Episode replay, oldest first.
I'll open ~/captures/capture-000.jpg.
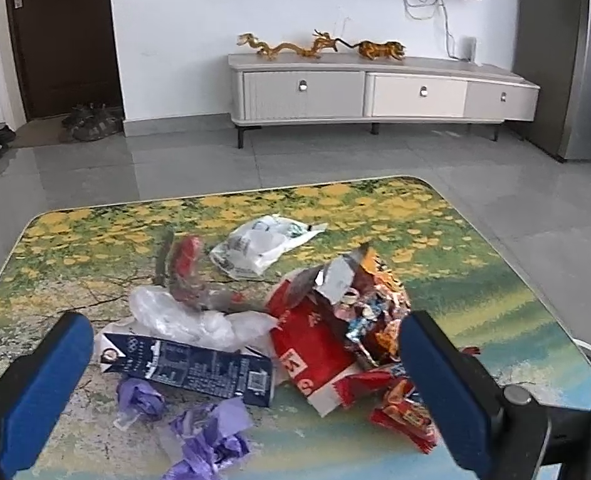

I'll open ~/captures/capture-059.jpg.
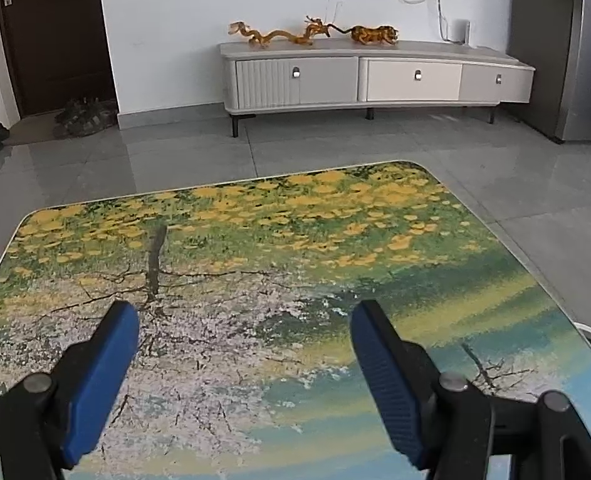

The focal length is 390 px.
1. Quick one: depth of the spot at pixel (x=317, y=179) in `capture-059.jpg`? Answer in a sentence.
It's 0.525 m away.
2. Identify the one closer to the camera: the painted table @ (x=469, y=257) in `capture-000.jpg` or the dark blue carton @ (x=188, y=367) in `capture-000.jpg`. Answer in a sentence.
The nearer one is the dark blue carton.
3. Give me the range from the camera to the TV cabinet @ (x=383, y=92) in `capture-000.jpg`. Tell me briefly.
Around 1.741 m.
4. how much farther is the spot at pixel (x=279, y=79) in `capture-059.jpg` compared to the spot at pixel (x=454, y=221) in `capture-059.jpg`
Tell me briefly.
Around 1.187 m deeper.
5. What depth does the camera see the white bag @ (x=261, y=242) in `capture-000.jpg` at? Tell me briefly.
0.378 m, roughly.
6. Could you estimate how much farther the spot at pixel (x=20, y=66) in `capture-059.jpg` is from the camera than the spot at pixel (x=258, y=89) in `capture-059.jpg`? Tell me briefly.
About 0.353 m.
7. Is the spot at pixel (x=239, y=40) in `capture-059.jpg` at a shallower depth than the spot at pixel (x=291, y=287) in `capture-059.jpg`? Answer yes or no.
No
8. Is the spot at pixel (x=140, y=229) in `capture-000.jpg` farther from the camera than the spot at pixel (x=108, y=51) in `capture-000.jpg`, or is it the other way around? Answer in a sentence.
That's the spot at pixel (x=108, y=51) in `capture-000.jpg`.
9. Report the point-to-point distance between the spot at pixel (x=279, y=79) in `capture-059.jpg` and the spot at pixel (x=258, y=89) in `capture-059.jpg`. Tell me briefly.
Roughly 0.109 m in a straight line.
